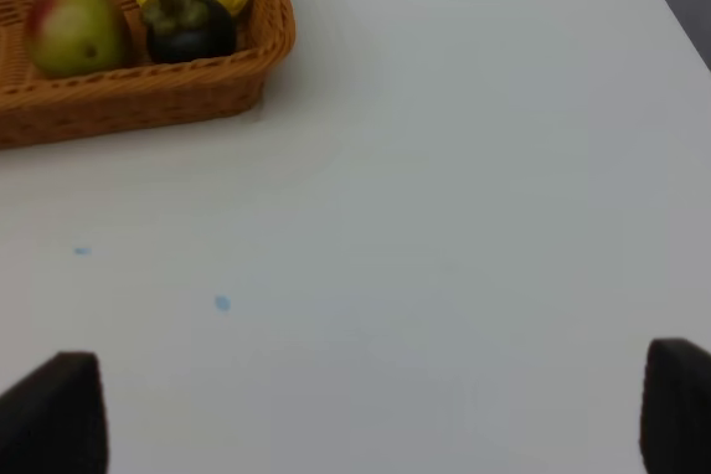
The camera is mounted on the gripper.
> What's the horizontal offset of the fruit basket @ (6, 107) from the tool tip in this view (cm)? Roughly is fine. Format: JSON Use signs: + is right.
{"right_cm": -22}
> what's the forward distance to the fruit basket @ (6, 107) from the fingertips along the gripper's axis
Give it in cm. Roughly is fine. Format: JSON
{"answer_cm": 36}
